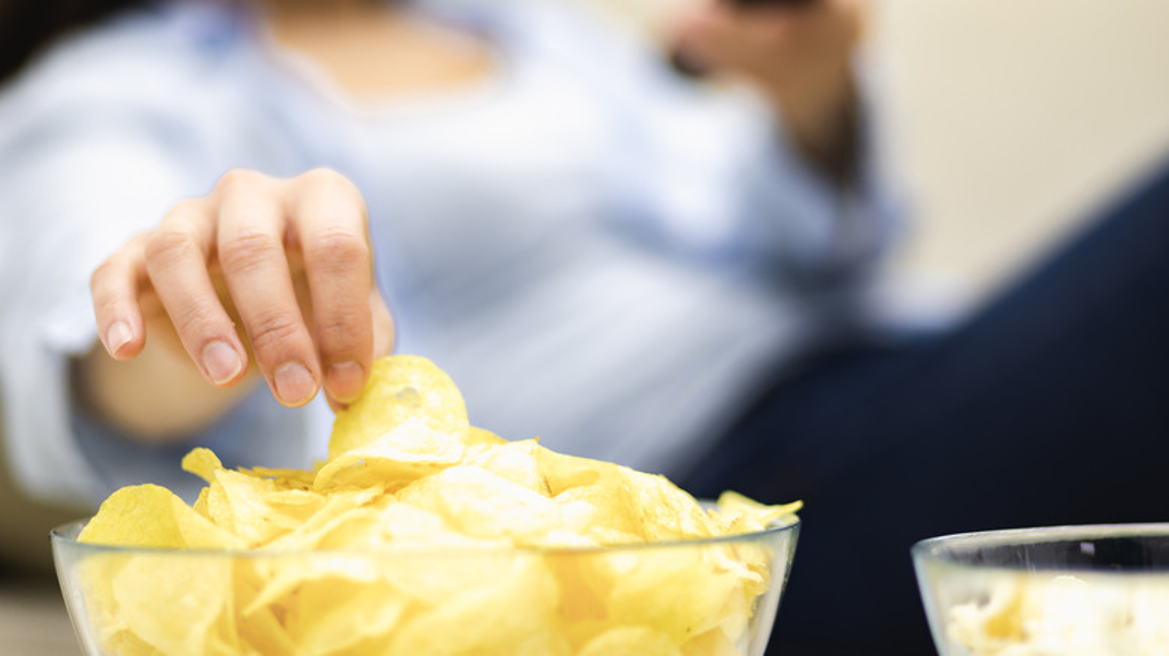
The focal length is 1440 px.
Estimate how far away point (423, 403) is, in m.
0.450
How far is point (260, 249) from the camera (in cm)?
44.7
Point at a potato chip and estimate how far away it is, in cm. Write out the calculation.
Position in the image: (399, 403)
Opposite edges: (333, 426), (457, 388)
Size in pixels = √((457 − 333)² + (426 − 388)²) = 130 px
Physical size ≈ 4.1 cm
Distance from the camera = focal length × physical size / size in pixels = 1440 × 4.1 / 130 = 45.4 cm
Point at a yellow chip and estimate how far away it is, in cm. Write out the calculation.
Position in the image: (153, 521)
Opposite edges: (95, 515), (242, 542)
Size in pixels = √((242 − 95)² + (542 − 515)²) = 149 px
Physical size ≈ 4.2 cm
Distance from the camera = focal length × physical size / size in pixels = 1440 × 4.2 / 149 = 40.6 cm
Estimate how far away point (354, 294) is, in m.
0.445
